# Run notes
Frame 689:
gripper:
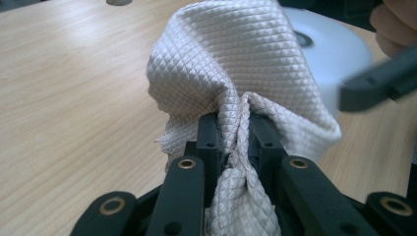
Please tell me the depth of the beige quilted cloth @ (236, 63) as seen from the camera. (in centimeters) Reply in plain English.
9.0 centimeters from the camera.
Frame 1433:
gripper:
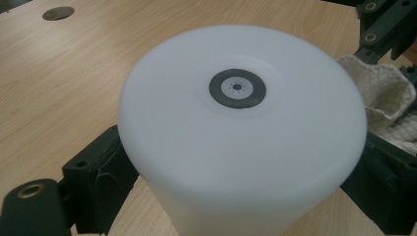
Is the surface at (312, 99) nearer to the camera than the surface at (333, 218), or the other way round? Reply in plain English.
Closer: the surface at (312, 99)
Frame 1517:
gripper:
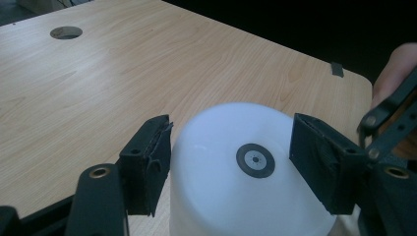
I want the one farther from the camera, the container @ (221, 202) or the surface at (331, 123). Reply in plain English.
Probably the surface at (331, 123).
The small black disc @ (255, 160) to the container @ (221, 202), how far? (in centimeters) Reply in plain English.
Roughly 2.3 centimeters in a straight line.
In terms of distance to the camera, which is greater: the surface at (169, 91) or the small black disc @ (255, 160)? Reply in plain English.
The surface at (169, 91) is further.
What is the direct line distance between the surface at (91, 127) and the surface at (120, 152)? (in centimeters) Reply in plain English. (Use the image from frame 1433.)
Roughly 16.3 centimeters in a straight line.
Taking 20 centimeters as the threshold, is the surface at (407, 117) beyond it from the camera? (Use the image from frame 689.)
yes
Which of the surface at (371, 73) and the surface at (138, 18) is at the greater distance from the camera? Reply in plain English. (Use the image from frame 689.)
Probably the surface at (138, 18).
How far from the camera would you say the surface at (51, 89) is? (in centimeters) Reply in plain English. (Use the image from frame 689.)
Depth: 25.1 centimeters.
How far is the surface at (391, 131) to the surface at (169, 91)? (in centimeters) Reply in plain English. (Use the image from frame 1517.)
approx 24.8 centimeters
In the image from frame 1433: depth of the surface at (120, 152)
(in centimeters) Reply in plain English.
Its depth is about 7.4 centimeters.
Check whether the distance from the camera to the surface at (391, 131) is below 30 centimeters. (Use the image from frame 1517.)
yes
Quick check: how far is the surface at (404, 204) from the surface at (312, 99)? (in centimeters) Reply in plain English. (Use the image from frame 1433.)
Approximately 3.5 centimeters.
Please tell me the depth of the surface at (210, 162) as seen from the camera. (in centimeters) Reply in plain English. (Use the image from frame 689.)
Looks like 7.5 centimeters.
